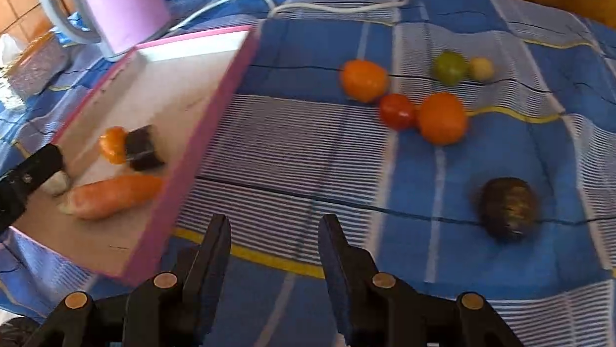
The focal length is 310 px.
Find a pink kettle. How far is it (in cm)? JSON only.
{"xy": [119, 1], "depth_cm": 39.5}
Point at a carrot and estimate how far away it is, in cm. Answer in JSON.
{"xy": [97, 201], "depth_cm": 20.7}
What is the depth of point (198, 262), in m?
0.086
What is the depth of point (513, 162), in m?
0.174
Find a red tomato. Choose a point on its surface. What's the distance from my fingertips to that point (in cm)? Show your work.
Where the fingertips would meet: at (276, 225), depth ≈ 12.9 cm
Red tomato: at (397, 111), depth ≈ 21.7 cm
Forward = object depth - fingertip depth = 21.7 - 12.9 = 8.8 cm
Right of the fingertips ≈ 9.2 cm
Down from the fingertips ≈ -5.9 cm
Total distance = sqrt(forward^2 + right^2 + down^2) = sqrt(8.8^2 + 9.2^2 + (-5.9)^2) = 14.0 cm
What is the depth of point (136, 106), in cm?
32.6
